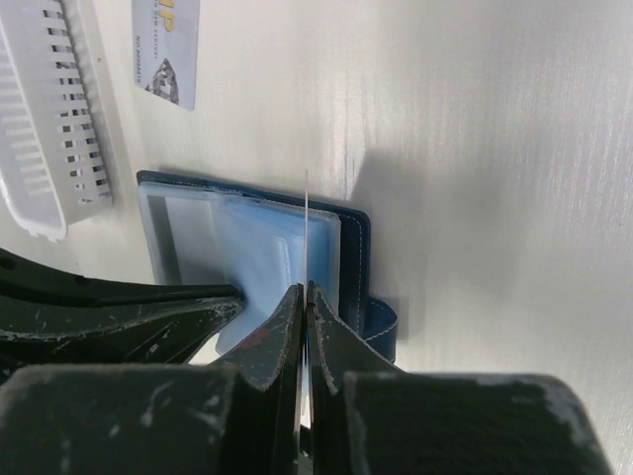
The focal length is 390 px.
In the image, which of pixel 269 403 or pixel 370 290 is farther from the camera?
pixel 370 290

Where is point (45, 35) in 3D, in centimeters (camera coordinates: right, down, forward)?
(-16.6, -12.6, 23.5)

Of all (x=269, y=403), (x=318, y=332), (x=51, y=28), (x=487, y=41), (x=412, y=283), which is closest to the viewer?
(x=269, y=403)

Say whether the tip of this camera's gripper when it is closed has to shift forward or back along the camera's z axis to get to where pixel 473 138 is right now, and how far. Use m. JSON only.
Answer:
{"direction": "back", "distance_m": 0.019}

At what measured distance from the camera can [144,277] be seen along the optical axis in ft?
0.985

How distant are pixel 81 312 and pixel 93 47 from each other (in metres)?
0.172

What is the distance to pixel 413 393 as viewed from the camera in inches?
1.27

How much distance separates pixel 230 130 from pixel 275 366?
0.150 meters

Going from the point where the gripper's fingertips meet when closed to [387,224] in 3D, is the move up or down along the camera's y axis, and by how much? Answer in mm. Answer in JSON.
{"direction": "up", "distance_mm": 27}

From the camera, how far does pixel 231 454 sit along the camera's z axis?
0.099 ft

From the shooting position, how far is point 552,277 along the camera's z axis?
0.130 m

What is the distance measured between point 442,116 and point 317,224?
2.50 inches

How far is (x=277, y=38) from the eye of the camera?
6.39 inches

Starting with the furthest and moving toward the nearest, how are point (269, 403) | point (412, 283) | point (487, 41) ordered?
1. point (412, 283)
2. point (487, 41)
3. point (269, 403)

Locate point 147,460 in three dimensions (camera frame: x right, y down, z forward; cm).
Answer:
(-1.3, 1.7, 2.9)

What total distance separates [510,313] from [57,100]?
0.283 m

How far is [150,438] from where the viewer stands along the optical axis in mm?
30

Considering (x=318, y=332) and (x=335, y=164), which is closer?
(x=318, y=332)

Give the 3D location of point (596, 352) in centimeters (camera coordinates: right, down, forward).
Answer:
(9.5, 3.8, 12.9)

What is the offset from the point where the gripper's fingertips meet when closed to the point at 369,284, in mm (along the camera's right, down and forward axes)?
(28, 0, 27)

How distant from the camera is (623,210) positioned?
112 millimetres

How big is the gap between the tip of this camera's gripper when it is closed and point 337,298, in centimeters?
3.3

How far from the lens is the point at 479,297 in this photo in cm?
14.7

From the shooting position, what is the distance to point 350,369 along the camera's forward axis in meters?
0.073

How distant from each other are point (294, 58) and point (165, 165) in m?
0.118

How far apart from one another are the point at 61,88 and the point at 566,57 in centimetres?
27.6

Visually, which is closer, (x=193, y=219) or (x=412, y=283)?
(x=412, y=283)
